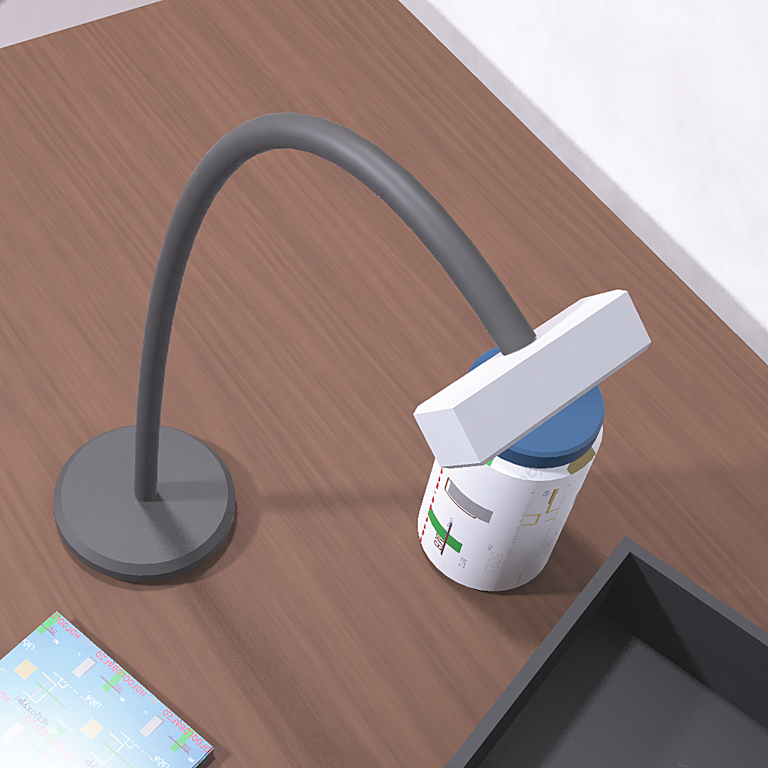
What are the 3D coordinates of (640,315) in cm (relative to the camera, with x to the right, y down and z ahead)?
(19.5, -5.2, 103.9)

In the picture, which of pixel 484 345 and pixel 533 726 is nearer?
pixel 533 726

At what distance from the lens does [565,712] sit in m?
0.825

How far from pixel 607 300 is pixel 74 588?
1.501ft

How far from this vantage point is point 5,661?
2.587 feet

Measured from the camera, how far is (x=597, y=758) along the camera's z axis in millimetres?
809

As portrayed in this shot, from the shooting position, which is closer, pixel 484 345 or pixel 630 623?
pixel 630 623

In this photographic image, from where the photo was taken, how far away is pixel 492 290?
1.584 ft

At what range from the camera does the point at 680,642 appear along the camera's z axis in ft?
2.752

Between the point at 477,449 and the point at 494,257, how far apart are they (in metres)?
0.609

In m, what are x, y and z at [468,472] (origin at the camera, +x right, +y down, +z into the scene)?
(0.048, 0.051, 0.787)

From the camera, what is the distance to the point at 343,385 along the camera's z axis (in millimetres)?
958

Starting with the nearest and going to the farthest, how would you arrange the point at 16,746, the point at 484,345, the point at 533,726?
the point at 16,746, the point at 533,726, the point at 484,345

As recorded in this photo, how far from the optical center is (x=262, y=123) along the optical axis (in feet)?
1.768

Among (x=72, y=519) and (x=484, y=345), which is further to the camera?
(x=484, y=345)

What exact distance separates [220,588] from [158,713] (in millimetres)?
94

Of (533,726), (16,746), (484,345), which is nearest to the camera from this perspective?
(16,746)

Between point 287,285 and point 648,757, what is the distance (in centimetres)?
42.0

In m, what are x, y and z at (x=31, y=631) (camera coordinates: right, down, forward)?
(-0.209, 0.147, 0.812)

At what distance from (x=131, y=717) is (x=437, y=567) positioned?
0.212 meters

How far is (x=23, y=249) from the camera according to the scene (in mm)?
993

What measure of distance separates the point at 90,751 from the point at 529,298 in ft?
1.540

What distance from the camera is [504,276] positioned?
104.4 centimetres
